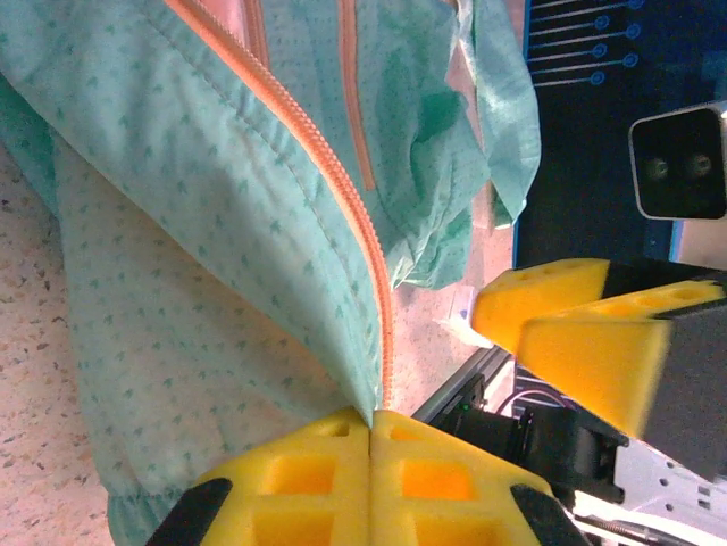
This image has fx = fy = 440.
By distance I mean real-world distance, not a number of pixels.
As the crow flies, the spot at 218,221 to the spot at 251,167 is 1.2 centimeters.
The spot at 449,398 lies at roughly 46.0 centimeters from the camera.
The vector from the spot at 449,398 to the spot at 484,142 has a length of 27.9 centimeters.
